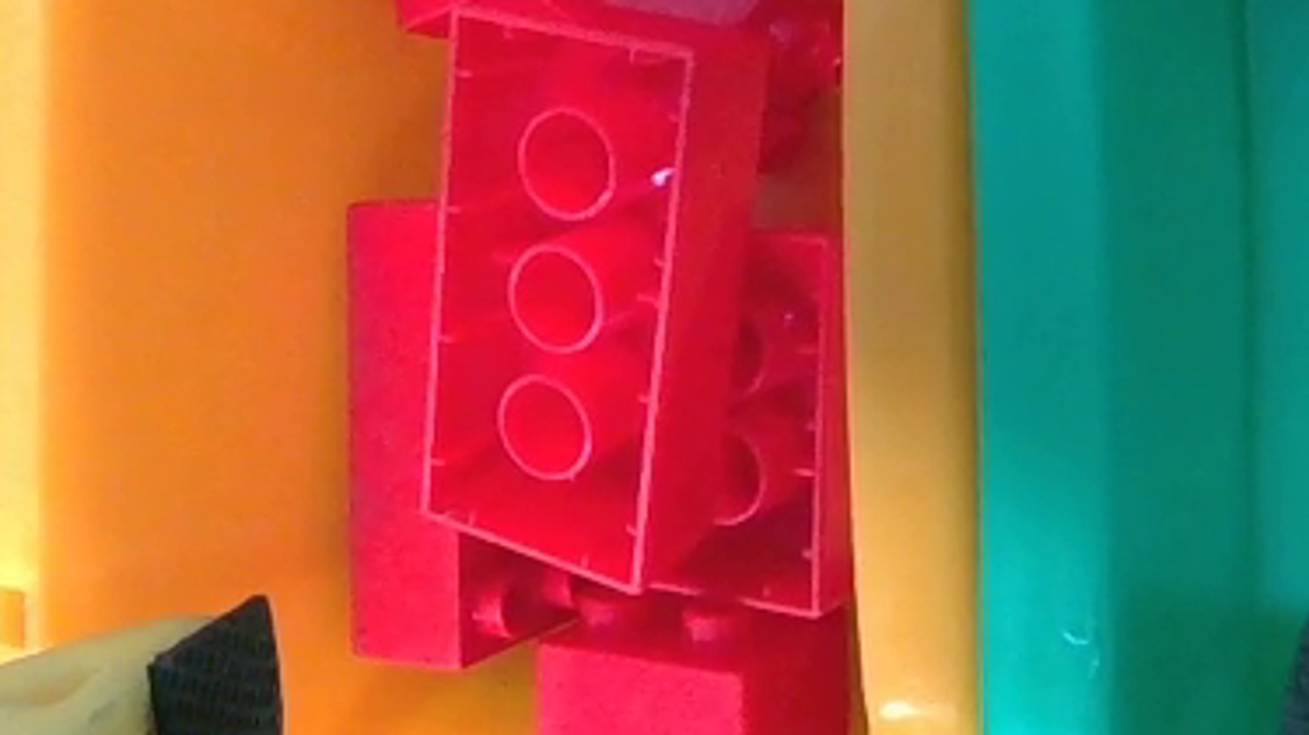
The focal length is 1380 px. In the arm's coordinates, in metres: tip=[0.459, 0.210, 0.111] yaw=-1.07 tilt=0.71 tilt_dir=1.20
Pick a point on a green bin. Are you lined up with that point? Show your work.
Green bin: at (1118, 183)
Where the gripper would land, going straight down: (890, 620)
Offset right in the image ≈ 0.018 m
Offset up in the image ≈ 0.035 m
Image right, in the arm's axes = (cos(yaw), sin(yaw)) = (cos(-1.07), sin(-1.07)) = (0.480, -0.877)
Image up, in the arm's axes = (-sin(yaw), cos(yaw)) = (0.877, 0.480)
Move = offset right × image right + offset up × image up = 0.018 × (0.480, -0.877) + 0.035 × (0.877, 0.480) = (0.039, 0.001) m
Goal = tip + move = (0.459, 0.210) + (0.039, 0.001) = (0.498, 0.211) m
Distance to move = √(0.039² + 0.001²) = 0.039 m
Lined up (within 0.02 m)? 0.039 ≥ 0.02, so no
